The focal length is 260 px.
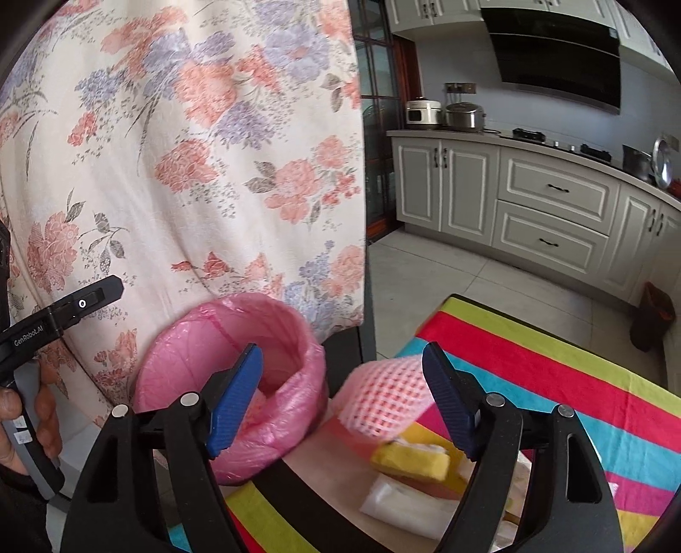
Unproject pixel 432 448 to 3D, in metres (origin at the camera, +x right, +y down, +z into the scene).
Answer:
(0.076, 0.141, 0.179)

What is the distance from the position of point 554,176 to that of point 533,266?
1.919 feet

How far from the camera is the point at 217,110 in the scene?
0.945ft

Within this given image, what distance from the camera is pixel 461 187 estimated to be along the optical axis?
1435 millimetres

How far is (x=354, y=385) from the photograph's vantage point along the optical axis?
0.795ft

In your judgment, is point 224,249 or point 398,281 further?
point 398,281

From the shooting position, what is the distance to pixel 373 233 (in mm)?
1978

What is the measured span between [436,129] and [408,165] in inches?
13.79

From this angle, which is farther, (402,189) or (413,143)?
(402,189)

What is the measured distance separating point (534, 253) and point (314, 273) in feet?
4.651

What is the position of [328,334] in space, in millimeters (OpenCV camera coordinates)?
(-33, 128, 629)

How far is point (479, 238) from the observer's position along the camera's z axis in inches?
59.74

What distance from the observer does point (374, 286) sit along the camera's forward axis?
1.501 m

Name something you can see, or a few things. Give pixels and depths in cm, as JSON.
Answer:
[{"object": "striped table", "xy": [553, 374], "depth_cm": 24.8}]

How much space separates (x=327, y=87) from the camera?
380mm

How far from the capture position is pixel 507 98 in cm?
123.9

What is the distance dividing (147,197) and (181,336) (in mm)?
205

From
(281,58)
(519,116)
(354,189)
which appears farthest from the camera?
(519,116)
